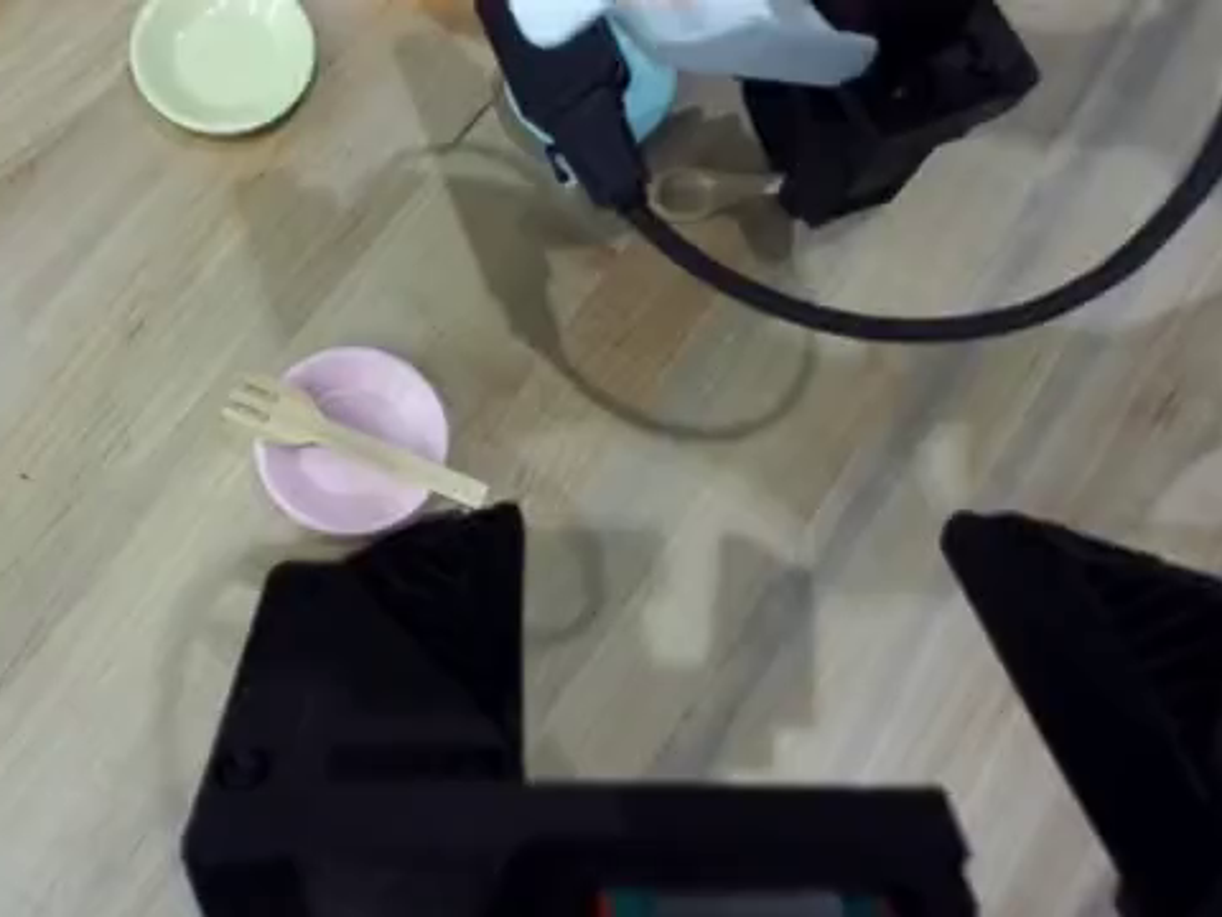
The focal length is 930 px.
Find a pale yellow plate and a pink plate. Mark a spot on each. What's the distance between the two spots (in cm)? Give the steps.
Pale yellow plate: pixel (225, 57), depth: about 41.5 cm
Pink plate: pixel (311, 480), depth: about 38.7 cm
Offset across the image: about 19.4 cm
Depth offset = 41.5 - 38.7 = 2.8 cm
Total distance = sqrt(offset across the image^2 + depth offset^2) = sqrt(19.4^2 + 2.8^2) = 19.6 cm
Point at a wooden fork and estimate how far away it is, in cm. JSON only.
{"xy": [347, 444], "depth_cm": 38.0}
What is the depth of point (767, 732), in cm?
38.8
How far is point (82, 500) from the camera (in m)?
0.381
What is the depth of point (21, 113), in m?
0.406
